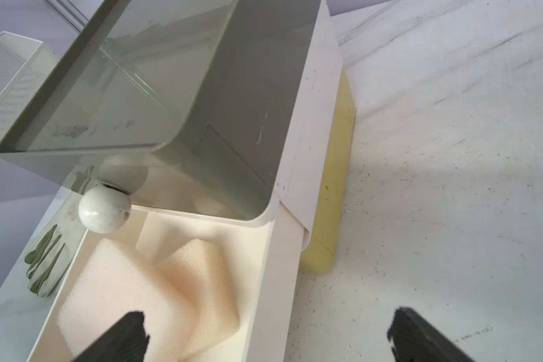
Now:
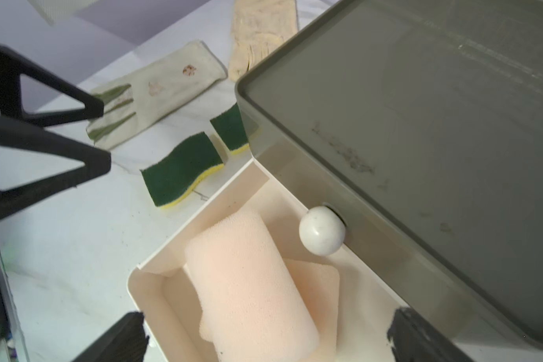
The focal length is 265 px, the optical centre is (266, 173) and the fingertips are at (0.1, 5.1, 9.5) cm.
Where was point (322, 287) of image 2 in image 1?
[189, 264]
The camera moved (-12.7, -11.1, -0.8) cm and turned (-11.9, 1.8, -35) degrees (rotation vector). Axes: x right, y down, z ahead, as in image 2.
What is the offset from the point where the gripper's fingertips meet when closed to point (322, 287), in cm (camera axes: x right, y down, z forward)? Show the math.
Match in image 1: (189, 264)
Lens distortion: small
With the camera's turn undone = (189, 264) rotated by (11.9, -1.8, 35) degrees = (161, 149)
Disparity in x = 161 - 322 = -161 px
Pixels from centre = 161 - 266 = -105 px
Depth = (focal length × move right - pixels from centre × move ahead) / disparity = (265 × (-12.7) - (-105) × (-0.8)) / (-161) = (-3365.5 - 84) / (-161) = -3449.5 / (-161) = 21.4 cm
Right of the camera ≈ 4.6 cm
Down from the camera ≈ 8.6 cm
From the fingertips = (right, down, depth) - fingertips = (4.6, 8.6, 21.4) - (0.1, 5.1, 9.5) = (4.5, 3.5, 11.9) cm
Between the fingers? no
